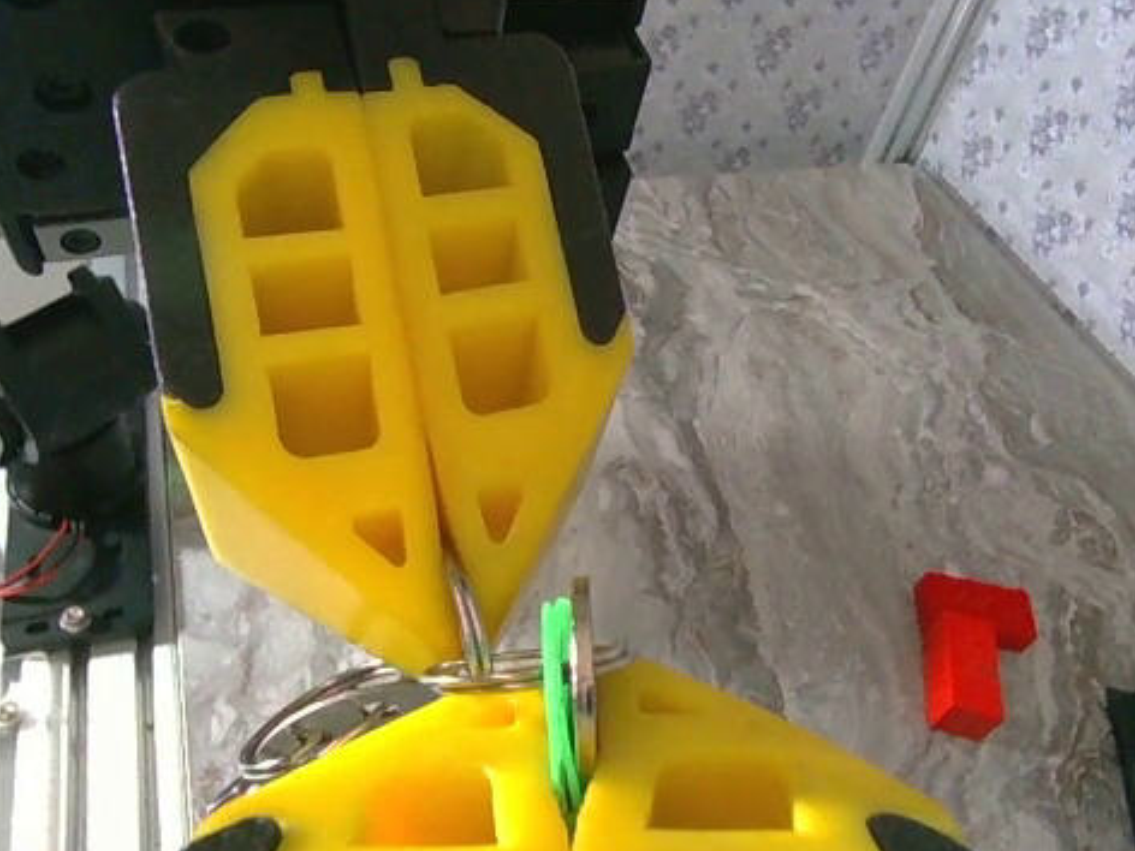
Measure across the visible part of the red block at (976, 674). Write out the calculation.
Actual span ~ 8.8 cm
Endpoints: (976, 582), (976, 739)
Span in pixels = 739 - 582 = 157 px
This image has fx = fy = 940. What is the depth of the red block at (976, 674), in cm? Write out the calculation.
Distance from the camera = focal length * actual span / span in pixels = 940 * 8.8 / 157 = 52.7 cm
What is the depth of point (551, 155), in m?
0.110
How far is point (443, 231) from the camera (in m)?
0.104
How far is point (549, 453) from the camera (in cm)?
10.1
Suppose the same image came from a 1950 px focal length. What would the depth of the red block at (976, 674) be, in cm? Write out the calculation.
Distance from the camera = focal length * actual span / span in pixels = 1950 * 8.8 / 157 = 109.3 cm
